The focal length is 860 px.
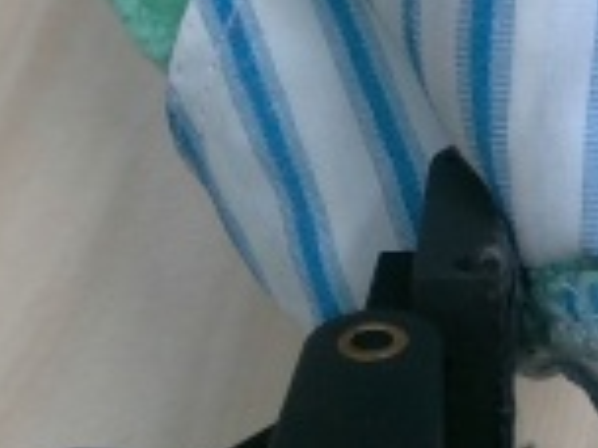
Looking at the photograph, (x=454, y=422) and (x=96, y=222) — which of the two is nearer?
(x=454, y=422)

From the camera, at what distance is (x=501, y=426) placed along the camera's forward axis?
8.1 centimetres

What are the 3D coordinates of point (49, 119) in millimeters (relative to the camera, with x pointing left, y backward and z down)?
(52, -202, -23)

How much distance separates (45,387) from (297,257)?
97mm

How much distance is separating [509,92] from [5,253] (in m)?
0.14

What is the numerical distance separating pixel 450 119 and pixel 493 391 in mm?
27

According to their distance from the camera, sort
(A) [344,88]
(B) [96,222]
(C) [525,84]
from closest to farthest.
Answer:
(C) [525,84], (A) [344,88], (B) [96,222]

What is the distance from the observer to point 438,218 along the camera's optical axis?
0.09 metres

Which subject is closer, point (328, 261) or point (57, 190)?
point (328, 261)

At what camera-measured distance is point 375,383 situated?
0.07 metres

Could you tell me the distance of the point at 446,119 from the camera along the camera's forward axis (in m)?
0.09

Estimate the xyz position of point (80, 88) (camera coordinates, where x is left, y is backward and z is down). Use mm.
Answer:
(46, -203, -30)

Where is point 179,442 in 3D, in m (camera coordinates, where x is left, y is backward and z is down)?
(0.022, -0.185, 0.043)

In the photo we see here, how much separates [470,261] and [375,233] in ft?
0.10

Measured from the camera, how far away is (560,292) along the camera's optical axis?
0.08m

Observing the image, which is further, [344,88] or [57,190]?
[57,190]

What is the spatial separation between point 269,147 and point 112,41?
11.0cm

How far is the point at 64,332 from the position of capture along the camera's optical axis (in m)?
0.19

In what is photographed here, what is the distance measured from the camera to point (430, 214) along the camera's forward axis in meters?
0.09

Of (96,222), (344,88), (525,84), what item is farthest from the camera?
(96,222)

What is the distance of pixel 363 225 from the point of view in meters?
0.11

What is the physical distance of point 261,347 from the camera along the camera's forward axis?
0.609 ft

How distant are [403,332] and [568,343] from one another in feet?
0.07
